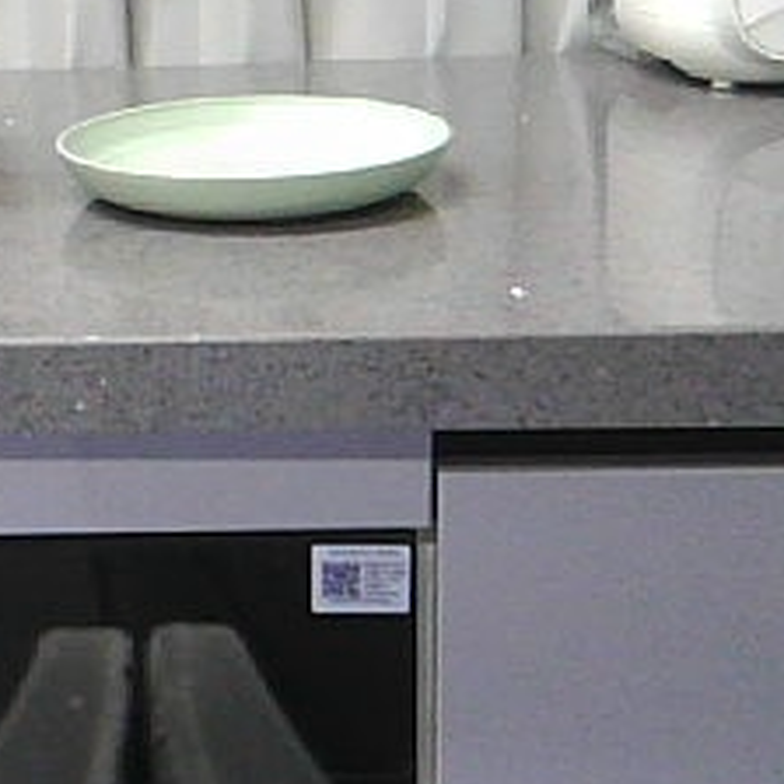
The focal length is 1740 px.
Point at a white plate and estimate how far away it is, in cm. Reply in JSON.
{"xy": [257, 134], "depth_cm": 99.6}
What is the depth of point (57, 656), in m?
0.111
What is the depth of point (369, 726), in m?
0.766
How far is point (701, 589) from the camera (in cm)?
69.0
